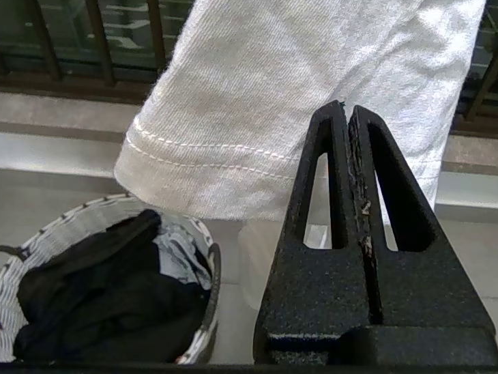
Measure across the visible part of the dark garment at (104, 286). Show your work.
Actual span ≈ 29.6 cm
Edge pixels: (20, 286), (198, 286)
Span in the image = 198 − 20 = 178 px
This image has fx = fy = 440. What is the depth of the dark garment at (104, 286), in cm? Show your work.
Distance = focal length × actual span ÷ span in the image = 440 × 29.6 ÷ 178 = 73.2 cm
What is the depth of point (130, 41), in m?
0.996
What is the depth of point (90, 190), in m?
1.203
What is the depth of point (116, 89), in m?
1.045
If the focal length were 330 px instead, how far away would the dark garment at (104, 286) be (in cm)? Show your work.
Distance = focal length × actual span ÷ span in the image = 330 × 29.6 ÷ 178 = 54.9 cm
